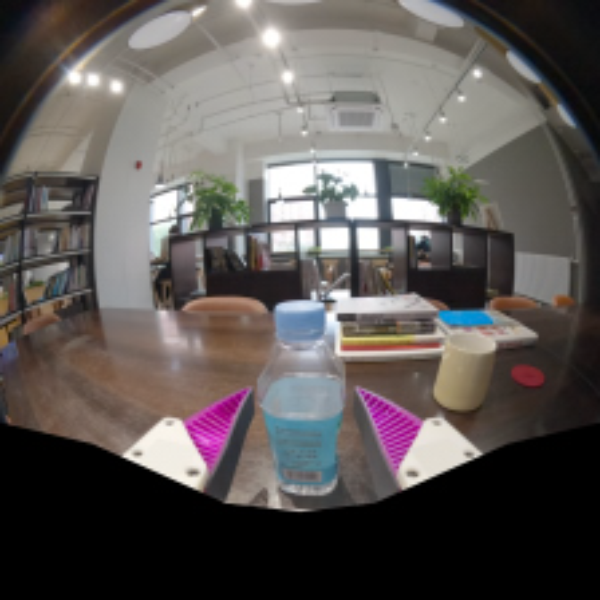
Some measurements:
1. Which object, point (317,127) or point (397,400), has more distance to the camera? Answer in a sentence.
Point (317,127) is further away.
2. Find out if point (140,242) is farther than 3.4 ft from the camera
Yes.
3. Depth check: is point (475,263) in front of point (445,408) from the camera's point of view?
No.
4. How far is point (154,143) from me, looking through this camera? Tell me briefly.
Estimated at 7.5 ft.
5. What's the straight distance from point (445,408) over to point (154,143)? Tell me briefly.
roughly 12.9 ft
6. the depth at point (360,381)? Tell me briefly.
Maybe 1.2 ft.
